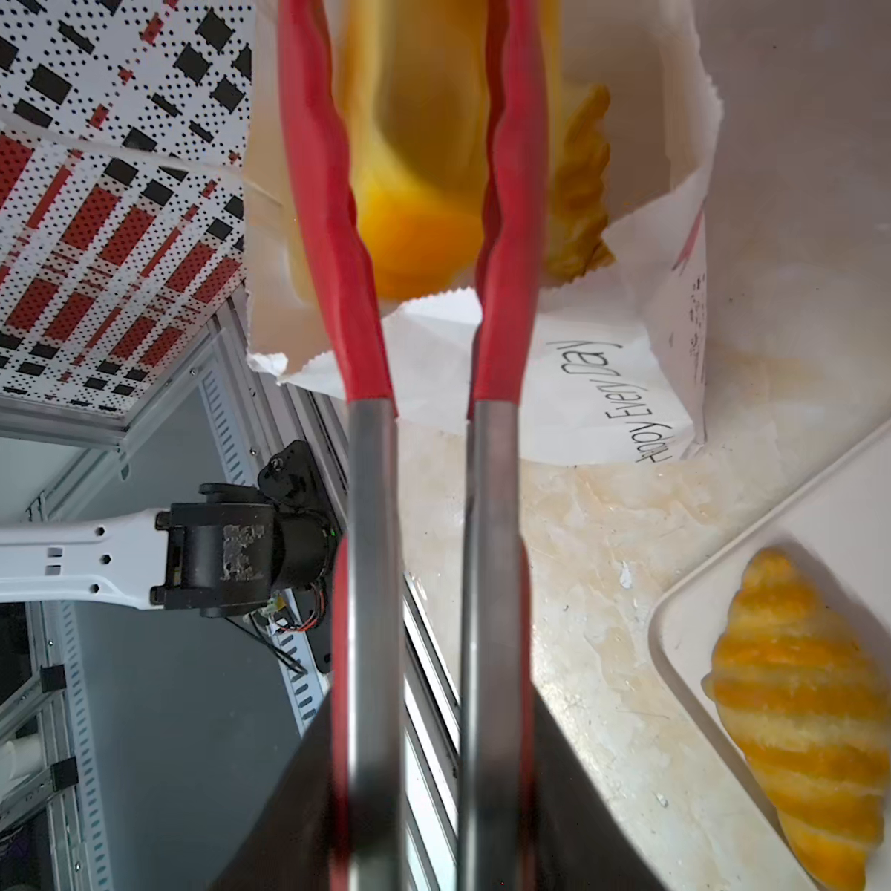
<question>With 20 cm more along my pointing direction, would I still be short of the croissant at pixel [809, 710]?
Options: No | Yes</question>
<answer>No</answer>
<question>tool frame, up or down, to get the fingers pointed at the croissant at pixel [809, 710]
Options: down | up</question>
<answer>down</answer>
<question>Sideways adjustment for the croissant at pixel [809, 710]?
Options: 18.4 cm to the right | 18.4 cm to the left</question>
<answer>18.4 cm to the right</answer>
